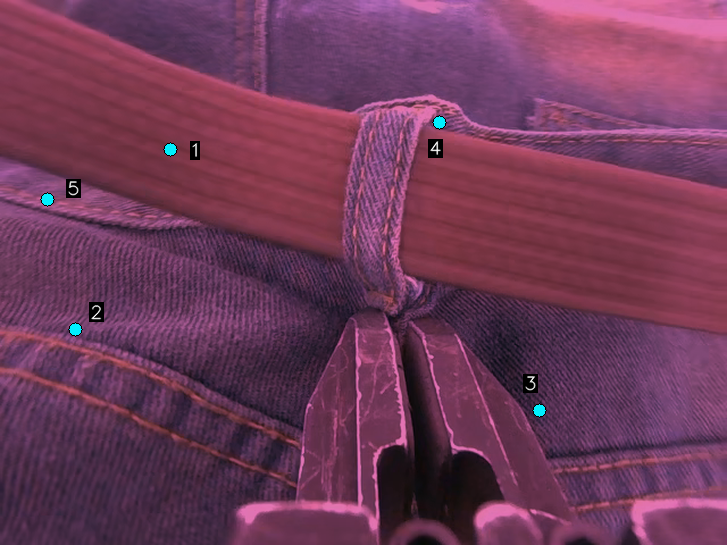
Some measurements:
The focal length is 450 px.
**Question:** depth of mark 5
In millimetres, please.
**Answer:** 108

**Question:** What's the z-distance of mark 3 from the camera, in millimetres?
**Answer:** 98

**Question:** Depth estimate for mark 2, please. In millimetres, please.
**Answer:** 86

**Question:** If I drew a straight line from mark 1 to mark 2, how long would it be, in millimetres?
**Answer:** 40

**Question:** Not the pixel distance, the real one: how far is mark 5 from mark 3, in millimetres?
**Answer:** 126

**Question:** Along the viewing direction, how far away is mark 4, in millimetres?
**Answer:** 98

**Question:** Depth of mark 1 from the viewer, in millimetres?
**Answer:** 91

